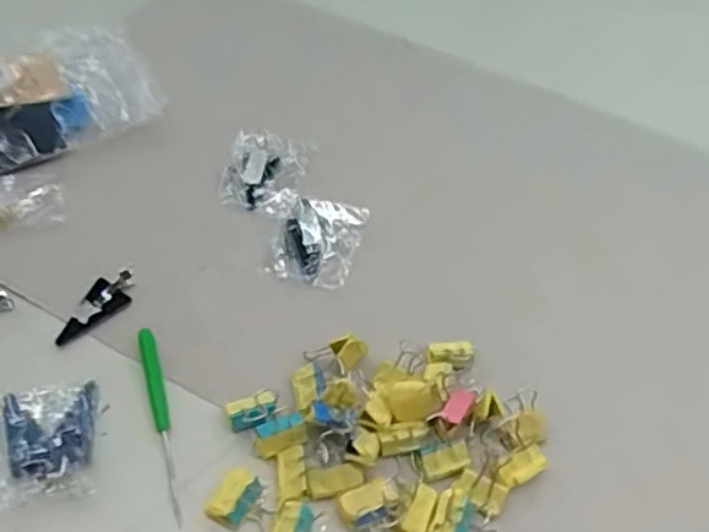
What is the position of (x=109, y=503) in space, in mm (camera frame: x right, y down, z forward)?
(-128, 125, 360)

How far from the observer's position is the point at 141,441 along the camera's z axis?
381 mm

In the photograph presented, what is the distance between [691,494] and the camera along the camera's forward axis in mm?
378

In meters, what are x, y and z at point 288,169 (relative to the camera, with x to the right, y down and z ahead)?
(-0.048, -0.068, 0.521)

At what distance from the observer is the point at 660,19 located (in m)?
0.787

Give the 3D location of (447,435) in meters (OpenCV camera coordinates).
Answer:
(0.051, 0.094, 0.378)

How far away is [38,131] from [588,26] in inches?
22.24

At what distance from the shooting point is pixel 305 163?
0.530m

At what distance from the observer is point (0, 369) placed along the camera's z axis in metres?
0.402

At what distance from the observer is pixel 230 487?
0.354m

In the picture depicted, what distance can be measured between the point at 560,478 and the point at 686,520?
2.66 inches

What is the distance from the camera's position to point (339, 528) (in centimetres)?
35.0

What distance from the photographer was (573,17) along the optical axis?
77.2 cm

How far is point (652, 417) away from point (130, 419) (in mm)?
304

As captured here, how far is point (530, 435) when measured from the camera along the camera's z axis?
38.5cm

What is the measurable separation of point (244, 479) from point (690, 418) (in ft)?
0.862
